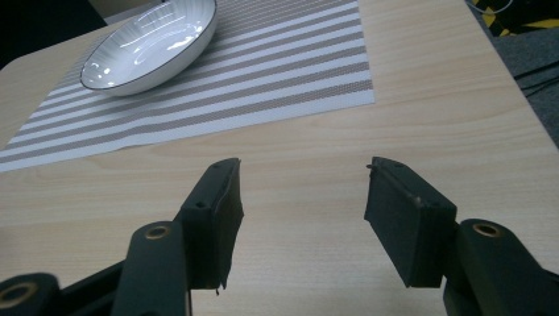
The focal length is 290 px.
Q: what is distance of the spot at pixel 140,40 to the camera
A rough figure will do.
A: 39cm, roughly.
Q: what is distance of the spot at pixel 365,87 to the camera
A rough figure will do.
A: 21cm, roughly.
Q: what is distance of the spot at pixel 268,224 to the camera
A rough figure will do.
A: 17cm, roughly.
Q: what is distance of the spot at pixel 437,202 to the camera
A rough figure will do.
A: 7cm, roughly.
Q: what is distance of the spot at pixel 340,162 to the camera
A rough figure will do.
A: 18cm, roughly.
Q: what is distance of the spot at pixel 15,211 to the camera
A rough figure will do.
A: 27cm, roughly.
